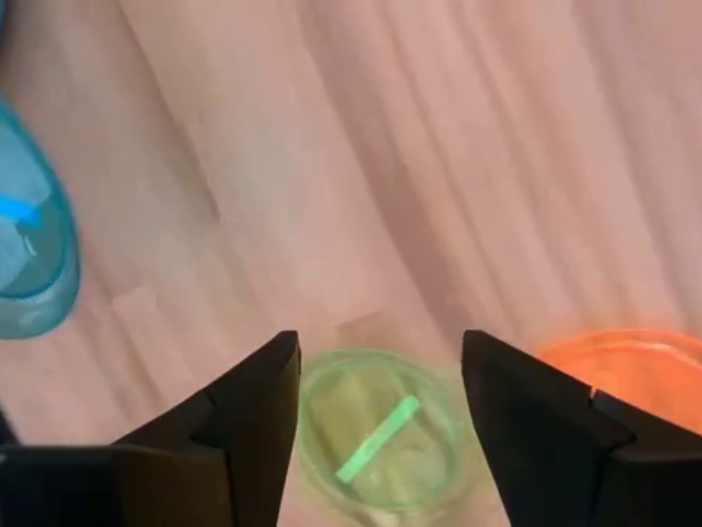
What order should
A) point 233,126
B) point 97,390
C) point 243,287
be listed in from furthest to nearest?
point 97,390
point 243,287
point 233,126

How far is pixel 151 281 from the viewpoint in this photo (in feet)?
1.262

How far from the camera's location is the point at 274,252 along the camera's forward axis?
345 millimetres

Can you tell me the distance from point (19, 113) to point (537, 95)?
397mm

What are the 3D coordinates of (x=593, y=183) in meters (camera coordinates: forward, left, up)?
(0.274, -0.139, 0.046)

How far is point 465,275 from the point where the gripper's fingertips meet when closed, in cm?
21.0

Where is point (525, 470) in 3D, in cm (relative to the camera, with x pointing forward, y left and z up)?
(7.9, -2.9, -3.5)

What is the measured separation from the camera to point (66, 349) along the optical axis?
0.433 meters

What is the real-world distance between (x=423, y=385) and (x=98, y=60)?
13.32 inches

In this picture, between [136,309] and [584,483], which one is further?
[136,309]

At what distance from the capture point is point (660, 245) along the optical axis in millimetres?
271

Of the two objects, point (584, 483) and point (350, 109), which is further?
point (350, 109)

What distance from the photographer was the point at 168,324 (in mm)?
390

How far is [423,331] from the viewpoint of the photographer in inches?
12.85

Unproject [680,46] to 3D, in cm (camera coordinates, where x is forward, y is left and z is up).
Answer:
(24.6, -17.1, 11.3)

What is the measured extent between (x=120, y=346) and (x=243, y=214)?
17.8 cm

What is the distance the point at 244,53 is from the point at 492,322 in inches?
9.55

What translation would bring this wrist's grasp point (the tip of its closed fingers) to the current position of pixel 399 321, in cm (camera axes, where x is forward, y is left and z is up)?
(22.0, -2.5, -2.1)

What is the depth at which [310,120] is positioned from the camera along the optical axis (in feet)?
1.029

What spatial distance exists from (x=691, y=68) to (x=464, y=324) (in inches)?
7.40

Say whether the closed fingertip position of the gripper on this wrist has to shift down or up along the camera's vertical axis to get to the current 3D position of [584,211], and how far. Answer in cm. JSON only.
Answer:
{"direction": "up", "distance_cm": 5.0}

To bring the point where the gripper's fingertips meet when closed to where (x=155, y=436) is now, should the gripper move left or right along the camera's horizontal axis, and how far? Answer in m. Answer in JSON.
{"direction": "left", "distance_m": 0.034}

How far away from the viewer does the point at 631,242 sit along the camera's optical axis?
0.275 meters

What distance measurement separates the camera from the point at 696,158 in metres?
0.256

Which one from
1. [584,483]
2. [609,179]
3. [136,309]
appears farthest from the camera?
[136,309]

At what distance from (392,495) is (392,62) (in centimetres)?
31.3

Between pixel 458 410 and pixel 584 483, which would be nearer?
pixel 584 483
